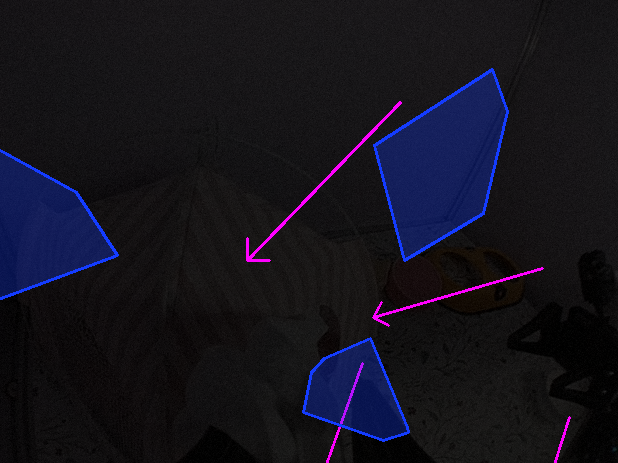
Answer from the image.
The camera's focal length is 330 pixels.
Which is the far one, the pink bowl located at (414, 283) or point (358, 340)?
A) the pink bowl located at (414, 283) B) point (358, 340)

A)

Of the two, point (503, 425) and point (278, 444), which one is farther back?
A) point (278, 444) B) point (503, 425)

B)

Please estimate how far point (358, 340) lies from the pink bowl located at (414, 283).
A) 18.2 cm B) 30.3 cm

B)

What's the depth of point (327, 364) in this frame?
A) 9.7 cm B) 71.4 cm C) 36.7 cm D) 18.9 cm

C)

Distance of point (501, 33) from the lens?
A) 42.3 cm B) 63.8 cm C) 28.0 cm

B)

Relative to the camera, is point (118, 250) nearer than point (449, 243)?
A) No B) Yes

B)

